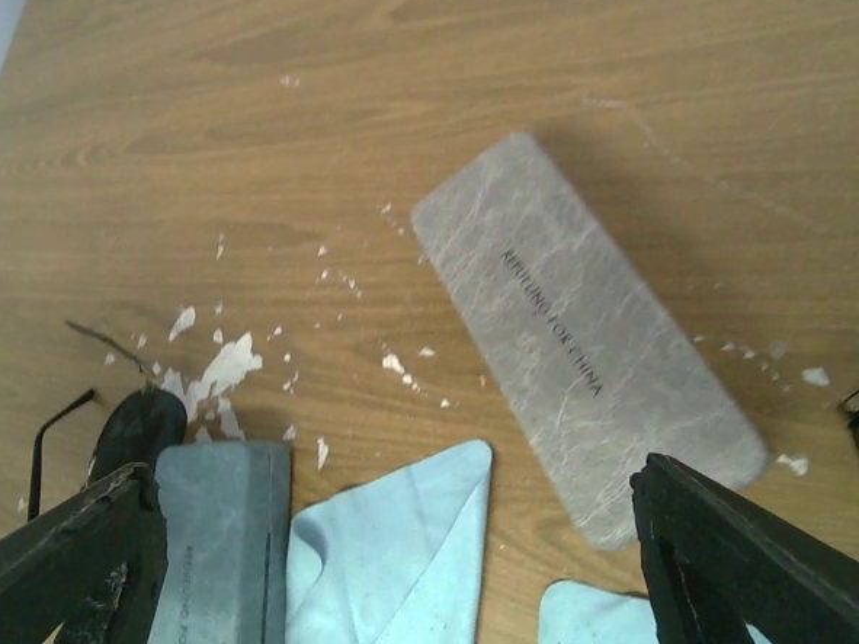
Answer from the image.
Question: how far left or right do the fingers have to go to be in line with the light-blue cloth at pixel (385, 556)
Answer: 5 mm to the left

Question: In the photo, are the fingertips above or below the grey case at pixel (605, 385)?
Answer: below

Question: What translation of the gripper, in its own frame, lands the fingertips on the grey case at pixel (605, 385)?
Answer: 72 mm to the right / 43 mm down / 92 mm forward

